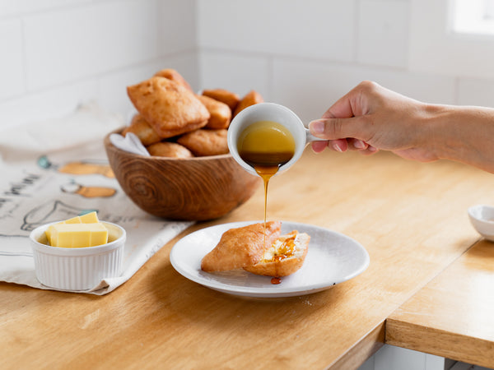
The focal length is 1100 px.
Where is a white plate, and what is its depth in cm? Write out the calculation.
Pixel: (306, 280)
Edges: (171, 262), (367, 262)
Size in pixels = 367 − 171 = 196 px
Physical size ≈ 20.8 cm
Distance from the camera = focal length × physical size / size in pixels = 1100 × 20.8 / 196 = 116.7 cm
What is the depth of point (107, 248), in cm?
112.2
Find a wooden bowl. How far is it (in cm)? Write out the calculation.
Pixel: (181, 183)
Edges: (114, 172), (252, 193)
Size in pixels = √((252 − 114)² + (193 − 172)²) = 140 px
Physical size ≈ 16.3 cm
Distance from the camera = focal length × physical size / size in pixels = 1100 × 16.3 / 140 = 128.1 cm
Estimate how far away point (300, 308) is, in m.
1.10
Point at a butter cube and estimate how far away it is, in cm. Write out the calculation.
Pixel: (78, 235)
Edges: (51, 236), (107, 234)
Size in pixels = √((107 − 51)² + (236 − 234)²) = 56 px
Physical size ≈ 5.7 cm
Distance from the camera = focal length × physical size / size in pixels = 1100 × 5.7 / 56 = 112.0 cm
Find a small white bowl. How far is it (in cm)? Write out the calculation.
Pixel: (77, 261)
Edges: (34, 265), (123, 256)
Size in pixels = √((123 − 34)² + (265 − 256)²) = 89 px
Physical size ≈ 9.1 cm
Distance from the camera = focal length × physical size / size in pixels = 1100 × 9.1 / 89 = 112.5 cm
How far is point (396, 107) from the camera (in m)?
1.18
